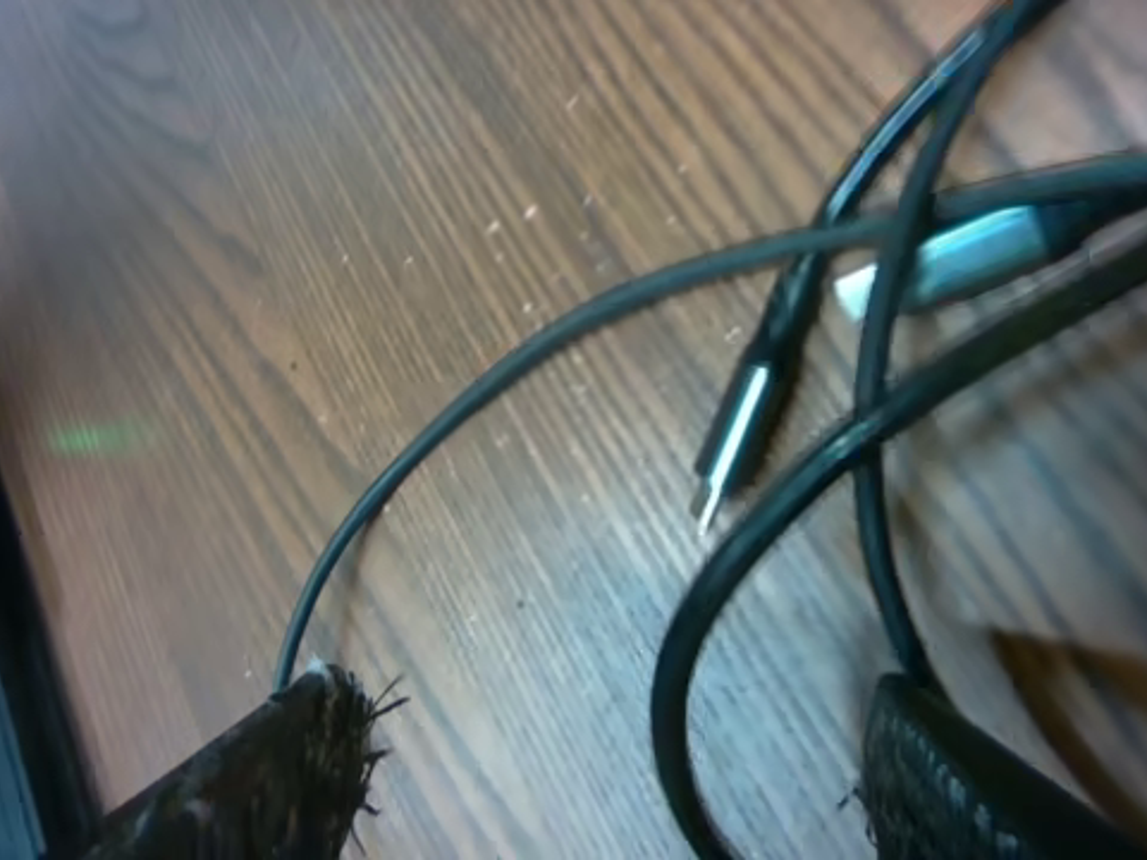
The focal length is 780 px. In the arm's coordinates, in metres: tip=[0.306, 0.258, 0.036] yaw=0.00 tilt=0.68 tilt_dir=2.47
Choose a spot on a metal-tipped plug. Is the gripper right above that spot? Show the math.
Metal-tipped plug: at (739, 450)
Going straight down, the gripper lands at: (769, 622)
Error right in the picture ≈ -0.003 m
Error up in the picture ≈ 0.030 m
Picture right, in the arm's axes = (cos(yaw), sin(yaw)) = (cos(0.00), sin(0.00)) = (1.000, 0.000)
Picture up, in the arm's axes = (-sin(yaw), cos(yaw)) = (0.000, 1.000)
Move = error right · picture right + error up · picture up = -0.003 · (1.000, 0.000) + 0.030 · (0.000, 1.000) = (-0.003, 0.030) m
Goal = tip + move = (0.306, 0.258) + (-0.003, 0.030) = (0.303, 0.288) m
Length of the move = √((-0.003)² + 0.030²) = 0.030 m
Lined up (within 0.02 m)? 0.030 ≥ 0.02, so no
